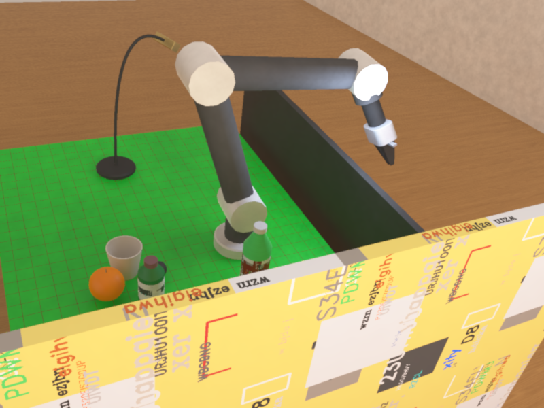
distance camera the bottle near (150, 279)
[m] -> 1.21 meters
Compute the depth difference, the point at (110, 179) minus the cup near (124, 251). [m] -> 0.29 meters
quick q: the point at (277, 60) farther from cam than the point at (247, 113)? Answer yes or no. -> no
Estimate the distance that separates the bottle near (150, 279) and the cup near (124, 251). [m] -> 0.17 meters
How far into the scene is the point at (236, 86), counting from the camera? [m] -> 1.17 meters
